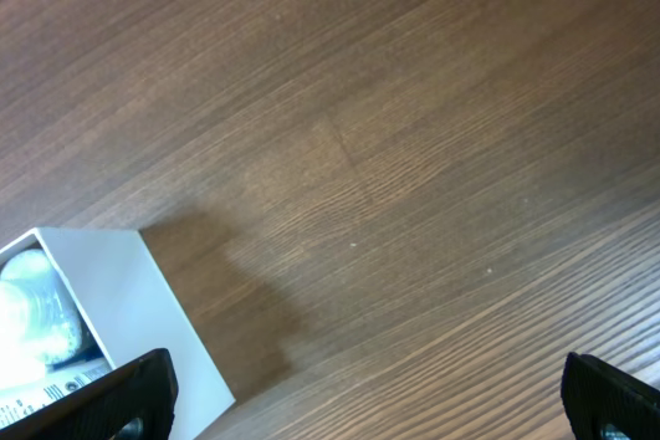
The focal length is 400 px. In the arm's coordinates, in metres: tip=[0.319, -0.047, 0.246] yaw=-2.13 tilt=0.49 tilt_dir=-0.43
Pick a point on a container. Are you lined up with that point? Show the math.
Container: pixel (105, 316)
Going straight down, the gripper lands at: (401, 280)
Error right in the image ≈ -0.210 m
Error up in the image ≈ -0.022 m
Image right, in the arm's axes = (cos(yaw), sin(yaw)) = (cos(-2.13), sin(-2.13)) = (-0.531, -0.848)
Image up, in the arm's axes = (-sin(yaw), cos(yaw)) = (0.848, -0.531)
Move = error right × image right + error up × image up = -0.210 × (-0.531, -0.848) + (-0.022) × (0.848, -0.531) = (0.093, 0.190) m
New position = tip + move = (0.319, -0.047) + (0.093, 0.190) = (0.412, 0.143) m
Distance to move = √(0.093² + 0.190²) = 0.212 m
Lined up (within 0.02 m)? 0.212 ≥ 0.02, so no
